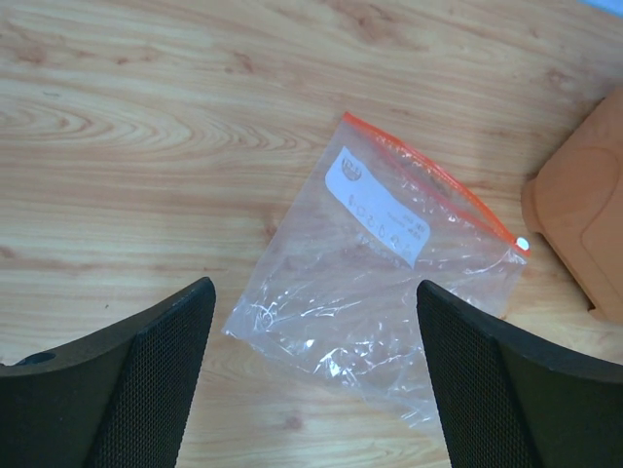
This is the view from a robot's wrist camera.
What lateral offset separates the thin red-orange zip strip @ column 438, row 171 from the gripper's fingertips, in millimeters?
right: 140 mm
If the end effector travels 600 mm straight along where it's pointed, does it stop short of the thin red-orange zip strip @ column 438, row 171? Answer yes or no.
no
